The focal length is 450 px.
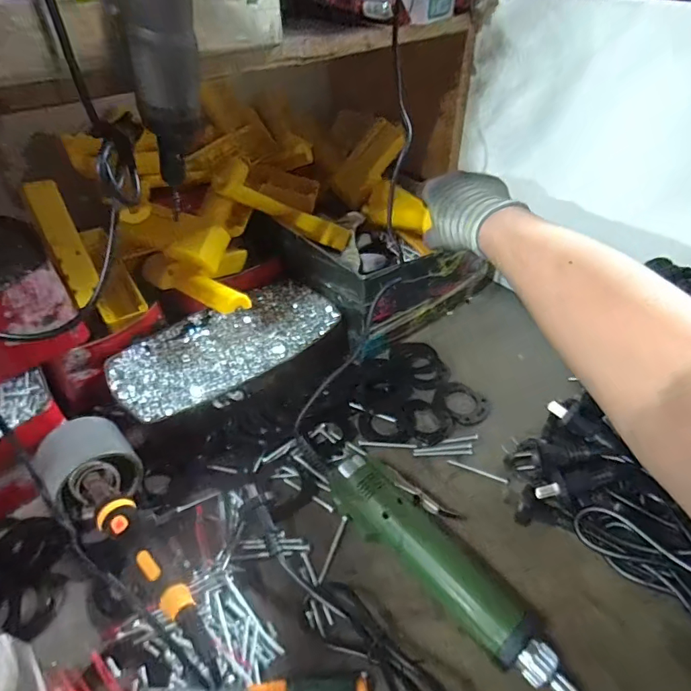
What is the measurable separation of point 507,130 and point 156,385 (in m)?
0.479

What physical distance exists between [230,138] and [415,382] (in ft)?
1.255

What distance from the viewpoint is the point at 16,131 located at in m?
0.467

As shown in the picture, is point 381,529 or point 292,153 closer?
point 381,529

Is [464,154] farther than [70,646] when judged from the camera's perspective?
Yes

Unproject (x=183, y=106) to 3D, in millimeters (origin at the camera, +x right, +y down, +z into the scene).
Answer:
(-106, -157, 297)

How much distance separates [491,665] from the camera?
313 mm

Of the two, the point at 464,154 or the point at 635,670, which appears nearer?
the point at 635,670

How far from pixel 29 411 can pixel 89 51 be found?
0.922 ft

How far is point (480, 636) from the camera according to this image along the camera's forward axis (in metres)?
0.305

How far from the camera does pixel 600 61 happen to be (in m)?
0.430

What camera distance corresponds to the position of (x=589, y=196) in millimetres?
507

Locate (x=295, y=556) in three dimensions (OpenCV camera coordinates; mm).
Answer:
(-40, 171, 364)

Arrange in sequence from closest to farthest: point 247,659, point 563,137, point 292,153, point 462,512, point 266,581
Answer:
1. point 247,659
2. point 266,581
3. point 462,512
4. point 563,137
5. point 292,153

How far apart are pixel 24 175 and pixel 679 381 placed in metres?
0.616

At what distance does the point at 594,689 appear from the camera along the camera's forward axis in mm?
307

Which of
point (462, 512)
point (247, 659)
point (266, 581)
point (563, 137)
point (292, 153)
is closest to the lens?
point (247, 659)

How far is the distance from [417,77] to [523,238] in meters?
0.311

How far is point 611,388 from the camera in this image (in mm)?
282

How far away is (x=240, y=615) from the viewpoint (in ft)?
1.085

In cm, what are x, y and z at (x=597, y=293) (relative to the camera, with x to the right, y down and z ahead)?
(16.4, -3.4, 29.4)

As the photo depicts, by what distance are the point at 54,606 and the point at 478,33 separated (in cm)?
67.0

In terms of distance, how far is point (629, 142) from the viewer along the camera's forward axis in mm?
460
